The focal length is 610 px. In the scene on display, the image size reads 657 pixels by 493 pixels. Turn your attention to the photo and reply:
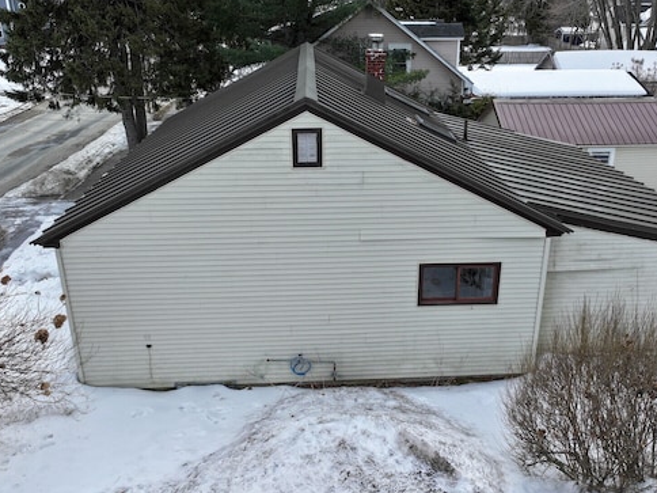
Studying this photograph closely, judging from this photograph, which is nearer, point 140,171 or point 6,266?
point 140,171

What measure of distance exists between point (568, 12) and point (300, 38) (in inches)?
1971

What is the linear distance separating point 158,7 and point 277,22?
554cm

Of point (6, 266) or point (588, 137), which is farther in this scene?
point (588, 137)

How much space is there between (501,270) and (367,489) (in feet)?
15.7

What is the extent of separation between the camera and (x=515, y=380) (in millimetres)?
11117

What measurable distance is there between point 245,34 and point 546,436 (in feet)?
73.7

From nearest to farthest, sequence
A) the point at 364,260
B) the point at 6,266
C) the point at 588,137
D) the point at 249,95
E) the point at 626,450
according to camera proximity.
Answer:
1. the point at 626,450
2. the point at 364,260
3. the point at 249,95
4. the point at 6,266
5. the point at 588,137

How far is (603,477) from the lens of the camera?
799cm

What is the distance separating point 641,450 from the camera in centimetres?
770

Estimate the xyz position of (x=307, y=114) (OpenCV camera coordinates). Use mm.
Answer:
(-330, -2094, 9753)

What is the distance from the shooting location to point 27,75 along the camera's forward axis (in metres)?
23.7

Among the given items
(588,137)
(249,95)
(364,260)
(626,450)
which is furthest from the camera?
(588,137)

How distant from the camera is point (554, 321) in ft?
39.1

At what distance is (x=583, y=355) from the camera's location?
791 centimetres

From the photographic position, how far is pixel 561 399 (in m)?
7.83

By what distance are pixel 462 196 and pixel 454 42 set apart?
25252 mm

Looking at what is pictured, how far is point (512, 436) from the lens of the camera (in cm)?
937

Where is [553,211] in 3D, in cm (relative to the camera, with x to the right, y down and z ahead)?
(411, -64, 1108)

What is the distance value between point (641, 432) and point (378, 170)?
5.43 meters

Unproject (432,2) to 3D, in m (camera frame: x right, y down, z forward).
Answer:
(7.43, -17.45, 43.31)

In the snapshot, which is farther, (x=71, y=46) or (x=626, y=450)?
(x=71, y=46)

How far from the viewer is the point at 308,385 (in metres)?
11.6
